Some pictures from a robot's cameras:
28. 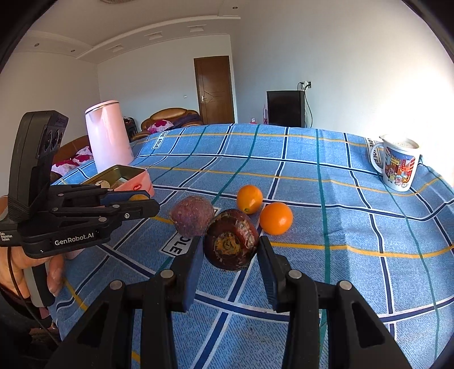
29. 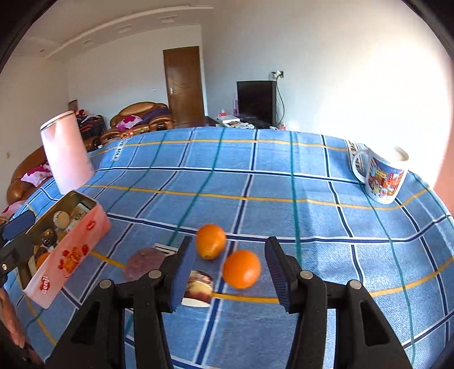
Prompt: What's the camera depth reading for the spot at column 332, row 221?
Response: 21.7 cm

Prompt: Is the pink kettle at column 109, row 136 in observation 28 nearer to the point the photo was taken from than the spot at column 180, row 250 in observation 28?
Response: no

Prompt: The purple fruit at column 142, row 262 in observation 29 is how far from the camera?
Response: 13.4 cm

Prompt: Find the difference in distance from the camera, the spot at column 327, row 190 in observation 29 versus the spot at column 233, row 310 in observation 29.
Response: 14.2 cm

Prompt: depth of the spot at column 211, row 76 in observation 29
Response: 314.3 cm

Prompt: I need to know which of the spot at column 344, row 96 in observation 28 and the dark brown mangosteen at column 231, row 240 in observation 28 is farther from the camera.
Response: the spot at column 344, row 96 in observation 28

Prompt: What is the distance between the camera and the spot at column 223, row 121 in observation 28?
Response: 429.1 cm

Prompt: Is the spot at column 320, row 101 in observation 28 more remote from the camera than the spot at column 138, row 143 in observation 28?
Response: yes

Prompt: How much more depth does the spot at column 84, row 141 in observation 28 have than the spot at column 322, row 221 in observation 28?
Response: 211.3 cm

